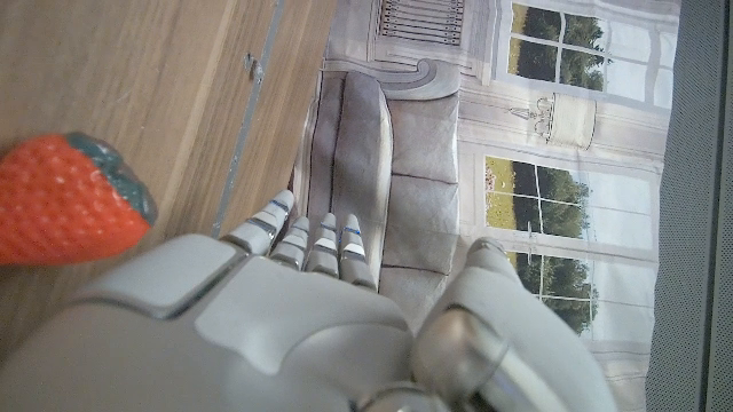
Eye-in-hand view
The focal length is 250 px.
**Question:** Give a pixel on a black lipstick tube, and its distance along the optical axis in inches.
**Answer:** Black lipstick tube not visible.

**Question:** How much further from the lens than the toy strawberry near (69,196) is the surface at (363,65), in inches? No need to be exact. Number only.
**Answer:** 19

